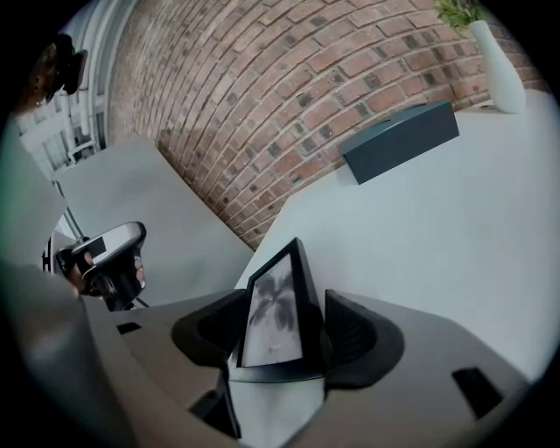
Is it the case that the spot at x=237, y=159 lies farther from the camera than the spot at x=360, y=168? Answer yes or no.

Yes.

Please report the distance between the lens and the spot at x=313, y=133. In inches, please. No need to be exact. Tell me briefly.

14 in or so.

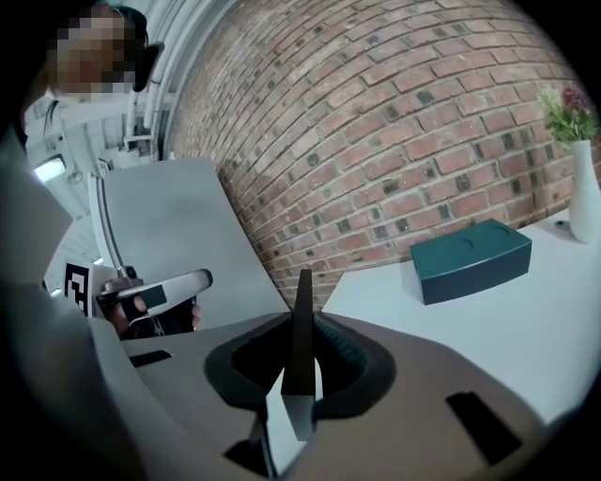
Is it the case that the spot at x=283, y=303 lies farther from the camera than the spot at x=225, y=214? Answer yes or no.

Yes.

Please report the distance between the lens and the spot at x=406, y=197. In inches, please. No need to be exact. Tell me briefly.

13 in or so.

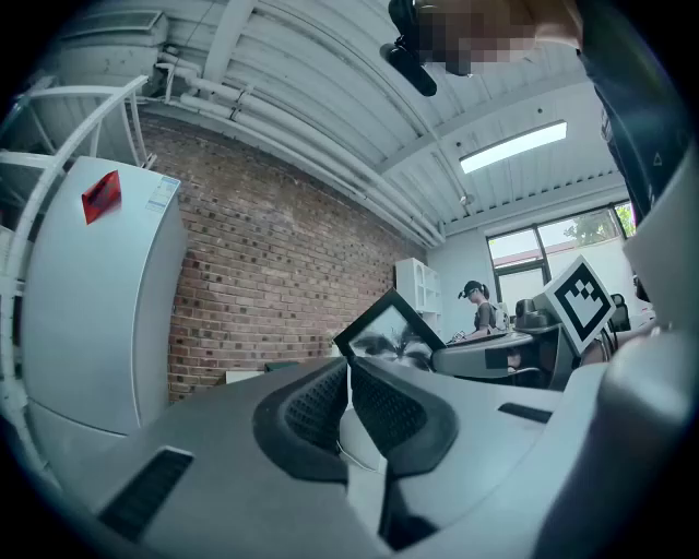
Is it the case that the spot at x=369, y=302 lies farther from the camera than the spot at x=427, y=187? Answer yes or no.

No.

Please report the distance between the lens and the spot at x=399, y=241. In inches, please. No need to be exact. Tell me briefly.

104 in or so.

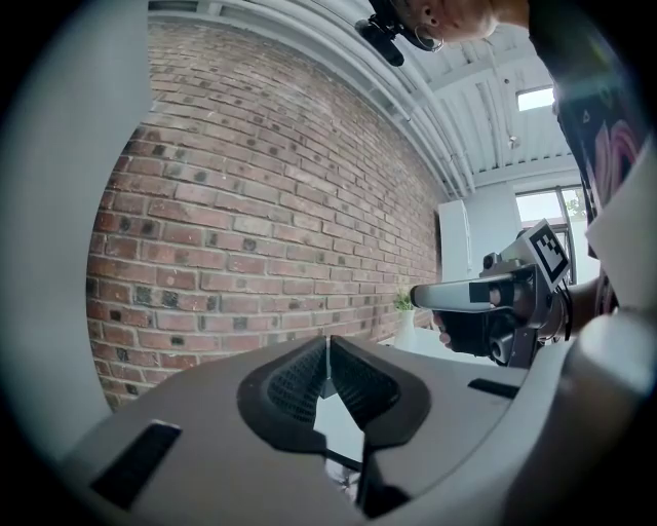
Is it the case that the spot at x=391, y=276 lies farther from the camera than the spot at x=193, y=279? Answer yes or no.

Yes.

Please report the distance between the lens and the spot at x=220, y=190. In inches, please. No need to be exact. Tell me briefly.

15 in or so.

